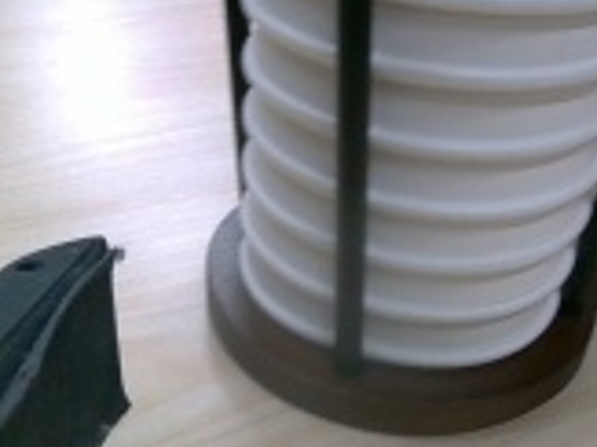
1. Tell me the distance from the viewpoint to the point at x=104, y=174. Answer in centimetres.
About 27.7 cm.
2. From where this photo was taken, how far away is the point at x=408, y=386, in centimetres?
About 18.2 cm.
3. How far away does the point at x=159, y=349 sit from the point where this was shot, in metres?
About 0.204 m.
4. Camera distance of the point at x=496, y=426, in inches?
About 7.4 in.
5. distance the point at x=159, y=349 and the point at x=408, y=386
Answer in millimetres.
About 65 mm.
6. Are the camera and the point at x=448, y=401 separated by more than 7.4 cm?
Yes.
